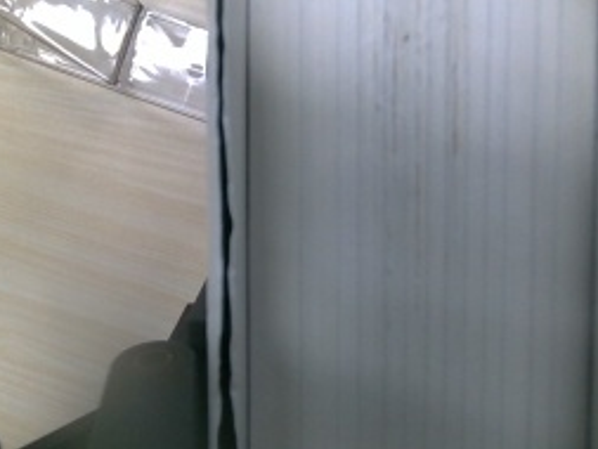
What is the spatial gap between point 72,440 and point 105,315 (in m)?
0.248

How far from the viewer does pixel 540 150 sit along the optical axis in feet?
0.200

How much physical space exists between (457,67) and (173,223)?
0.247m

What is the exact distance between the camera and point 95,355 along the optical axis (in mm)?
298

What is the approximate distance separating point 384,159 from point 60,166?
27.3 cm

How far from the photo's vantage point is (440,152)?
2.46 inches

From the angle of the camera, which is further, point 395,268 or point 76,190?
point 76,190

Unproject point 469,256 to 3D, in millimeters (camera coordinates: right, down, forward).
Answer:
(21, 4, 62)

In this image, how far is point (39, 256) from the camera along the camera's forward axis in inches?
11.70

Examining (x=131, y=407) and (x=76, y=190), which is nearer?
(x=131, y=407)

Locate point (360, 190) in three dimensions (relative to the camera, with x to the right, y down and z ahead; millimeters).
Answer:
(8, -4, 64)

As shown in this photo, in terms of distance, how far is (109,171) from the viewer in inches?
11.50

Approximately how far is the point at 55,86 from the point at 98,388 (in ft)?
0.567

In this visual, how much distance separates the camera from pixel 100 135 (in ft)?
0.956

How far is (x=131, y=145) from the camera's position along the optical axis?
291 mm

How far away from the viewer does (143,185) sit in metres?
0.291

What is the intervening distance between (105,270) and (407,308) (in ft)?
0.862

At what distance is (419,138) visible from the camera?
63 millimetres

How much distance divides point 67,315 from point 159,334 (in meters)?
0.054

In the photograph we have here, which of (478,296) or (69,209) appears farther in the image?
(69,209)

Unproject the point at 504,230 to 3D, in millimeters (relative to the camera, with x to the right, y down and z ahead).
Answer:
(25, 1, 62)
